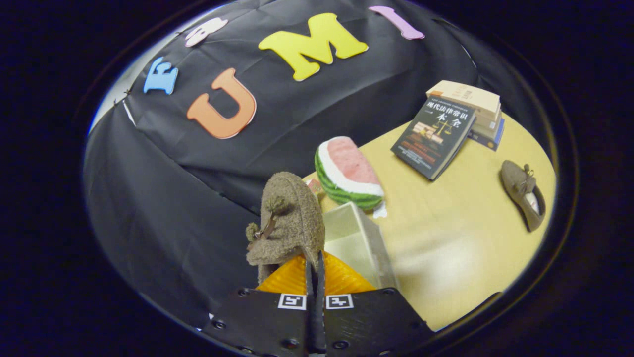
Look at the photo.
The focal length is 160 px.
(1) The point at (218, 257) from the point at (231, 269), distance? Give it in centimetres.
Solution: 11.2
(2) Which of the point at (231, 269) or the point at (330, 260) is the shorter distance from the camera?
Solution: point at (330, 260)
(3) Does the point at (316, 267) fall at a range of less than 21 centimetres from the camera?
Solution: yes
